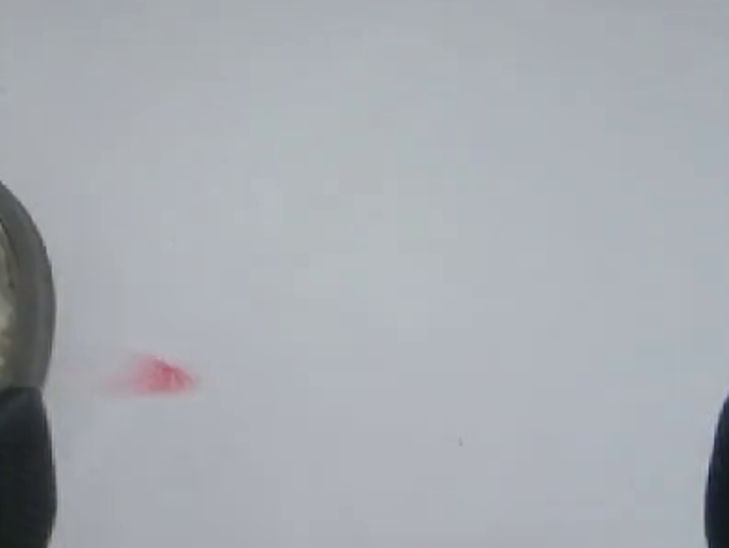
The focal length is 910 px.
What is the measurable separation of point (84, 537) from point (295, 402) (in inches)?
2.51

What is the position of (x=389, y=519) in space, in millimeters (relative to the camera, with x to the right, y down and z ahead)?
(6, 61, 228)

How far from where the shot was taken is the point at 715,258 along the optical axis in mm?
298

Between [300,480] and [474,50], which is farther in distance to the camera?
[474,50]

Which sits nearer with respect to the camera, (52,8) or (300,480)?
(300,480)

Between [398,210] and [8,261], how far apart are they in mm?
129

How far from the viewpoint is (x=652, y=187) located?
0.325 metres

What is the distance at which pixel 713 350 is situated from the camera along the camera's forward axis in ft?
0.881

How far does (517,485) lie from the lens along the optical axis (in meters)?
0.234

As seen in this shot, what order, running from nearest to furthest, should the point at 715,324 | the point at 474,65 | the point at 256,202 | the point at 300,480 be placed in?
the point at 300,480 → the point at 715,324 → the point at 256,202 → the point at 474,65

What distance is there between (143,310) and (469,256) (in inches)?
4.13

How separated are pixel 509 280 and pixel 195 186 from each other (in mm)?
118

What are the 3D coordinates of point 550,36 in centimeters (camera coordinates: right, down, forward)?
(8.3, -10.6, 40.5)

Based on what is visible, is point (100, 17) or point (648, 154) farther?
point (100, 17)

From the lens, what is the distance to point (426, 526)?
0.226 m

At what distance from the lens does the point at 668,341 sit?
0.271m

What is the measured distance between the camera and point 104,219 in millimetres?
313

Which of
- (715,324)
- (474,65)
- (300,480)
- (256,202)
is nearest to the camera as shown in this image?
(300,480)

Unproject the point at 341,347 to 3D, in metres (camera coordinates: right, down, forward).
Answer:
(-0.007, 0.022, 0.269)

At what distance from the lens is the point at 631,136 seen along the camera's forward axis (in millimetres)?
349

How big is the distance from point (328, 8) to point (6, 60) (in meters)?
0.145

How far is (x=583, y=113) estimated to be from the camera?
0.360 metres

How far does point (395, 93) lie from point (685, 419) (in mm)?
182
